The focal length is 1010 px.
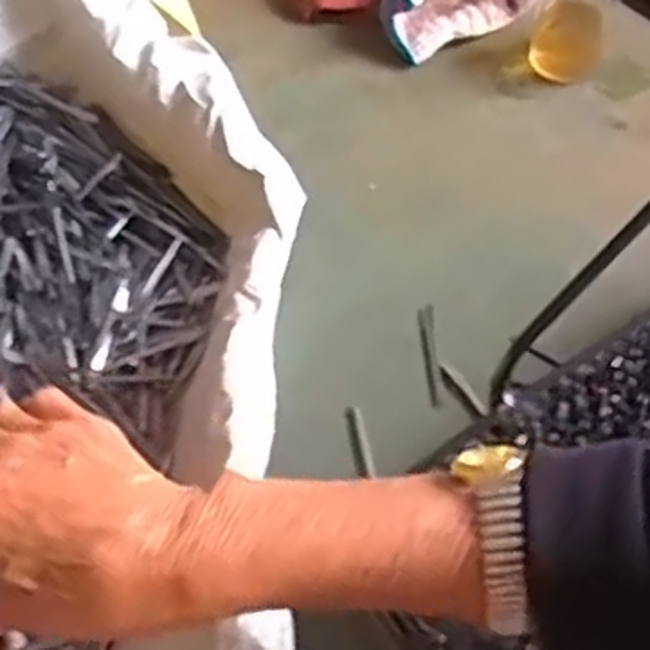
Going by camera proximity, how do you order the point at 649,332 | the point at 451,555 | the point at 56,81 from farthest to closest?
the point at 56,81
the point at 649,332
the point at 451,555

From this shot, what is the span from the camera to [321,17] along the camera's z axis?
2.608 feet

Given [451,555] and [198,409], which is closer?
[451,555]

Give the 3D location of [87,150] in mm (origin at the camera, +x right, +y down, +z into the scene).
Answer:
(-160, -119, 680)

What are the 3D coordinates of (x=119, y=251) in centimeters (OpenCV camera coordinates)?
(-12.9, -4.8, 64.4)

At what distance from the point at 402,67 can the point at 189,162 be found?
0.20 m

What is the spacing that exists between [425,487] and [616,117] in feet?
1.44

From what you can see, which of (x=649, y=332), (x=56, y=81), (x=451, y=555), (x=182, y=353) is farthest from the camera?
(x=56, y=81)

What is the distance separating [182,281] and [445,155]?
207 millimetres

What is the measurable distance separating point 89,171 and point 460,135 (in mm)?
257

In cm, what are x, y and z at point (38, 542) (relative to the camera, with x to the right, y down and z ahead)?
(-9.9, 7.4, 37.2)

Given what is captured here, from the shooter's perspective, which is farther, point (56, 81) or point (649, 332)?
point (56, 81)

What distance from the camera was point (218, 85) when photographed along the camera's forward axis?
0.65 metres

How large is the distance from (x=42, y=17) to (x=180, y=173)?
0.16m

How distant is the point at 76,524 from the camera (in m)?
0.37

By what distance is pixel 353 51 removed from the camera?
2.533ft

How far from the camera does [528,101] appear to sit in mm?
731

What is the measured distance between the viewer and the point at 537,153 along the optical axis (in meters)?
0.70

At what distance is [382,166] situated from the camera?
0.69m

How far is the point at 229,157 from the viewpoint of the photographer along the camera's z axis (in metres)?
0.63

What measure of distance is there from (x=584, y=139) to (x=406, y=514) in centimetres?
42.6

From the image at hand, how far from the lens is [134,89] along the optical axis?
0.66m
